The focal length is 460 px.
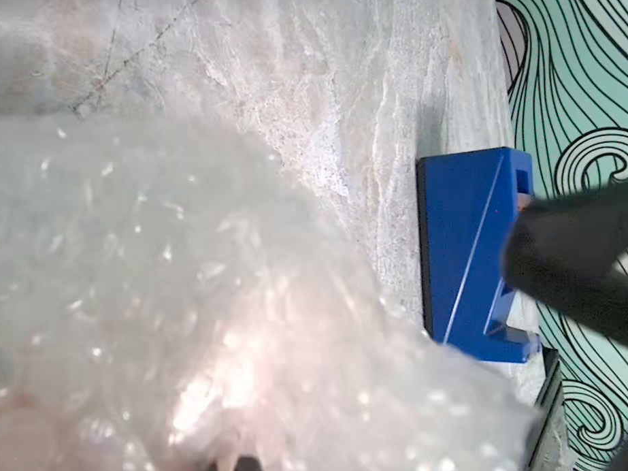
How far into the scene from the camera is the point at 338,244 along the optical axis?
0.940 ft

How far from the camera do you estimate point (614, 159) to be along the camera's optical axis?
0.629 metres

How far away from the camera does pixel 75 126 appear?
0.155m

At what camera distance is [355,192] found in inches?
12.26

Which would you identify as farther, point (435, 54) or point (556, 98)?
point (556, 98)

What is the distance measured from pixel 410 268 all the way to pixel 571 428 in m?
0.556

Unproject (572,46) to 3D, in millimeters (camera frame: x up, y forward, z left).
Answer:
(211, 602, -295)

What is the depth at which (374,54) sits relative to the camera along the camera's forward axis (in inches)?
13.33

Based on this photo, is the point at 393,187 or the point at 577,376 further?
the point at 577,376

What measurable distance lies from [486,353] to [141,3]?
341 millimetres

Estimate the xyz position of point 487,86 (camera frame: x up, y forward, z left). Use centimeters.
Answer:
(15.1, 53.4, -18.0)

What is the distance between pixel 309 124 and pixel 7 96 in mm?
170

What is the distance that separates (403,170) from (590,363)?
51.1cm

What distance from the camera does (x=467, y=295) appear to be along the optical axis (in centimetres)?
38.6

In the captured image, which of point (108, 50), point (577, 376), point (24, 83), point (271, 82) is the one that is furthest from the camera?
point (577, 376)

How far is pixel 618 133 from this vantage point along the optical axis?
24.23 inches

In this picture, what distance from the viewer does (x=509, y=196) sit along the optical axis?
1.221ft
